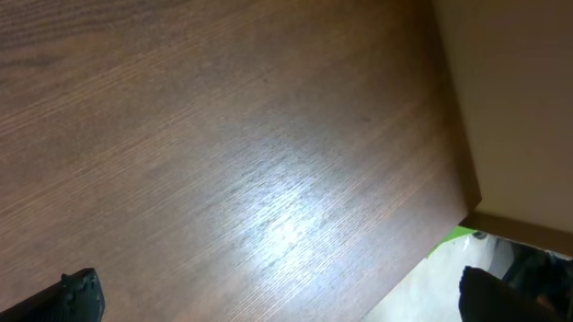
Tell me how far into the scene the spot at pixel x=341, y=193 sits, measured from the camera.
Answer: 14.8 in
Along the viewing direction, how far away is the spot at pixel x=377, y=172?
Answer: 15.8 in
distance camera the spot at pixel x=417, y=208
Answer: 17.4 in
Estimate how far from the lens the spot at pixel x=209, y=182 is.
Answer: 11.9 in
